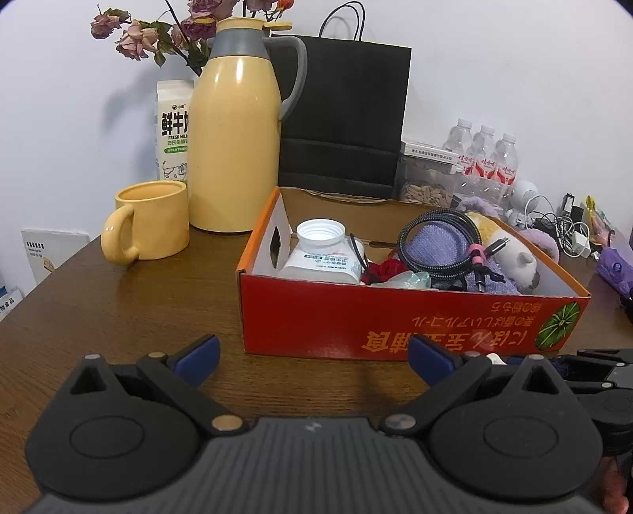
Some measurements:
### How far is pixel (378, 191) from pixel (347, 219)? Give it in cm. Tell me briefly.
~15.4 centimetres

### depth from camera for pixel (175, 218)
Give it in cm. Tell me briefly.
31.6 centimetres.

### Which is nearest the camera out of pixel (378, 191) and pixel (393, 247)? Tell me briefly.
Pixel (393, 247), by the look of it.

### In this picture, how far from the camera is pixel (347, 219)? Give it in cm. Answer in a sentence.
I'd say 39.0 centimetres.

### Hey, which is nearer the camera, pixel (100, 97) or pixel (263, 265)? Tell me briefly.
Should be pixel (263, 265).

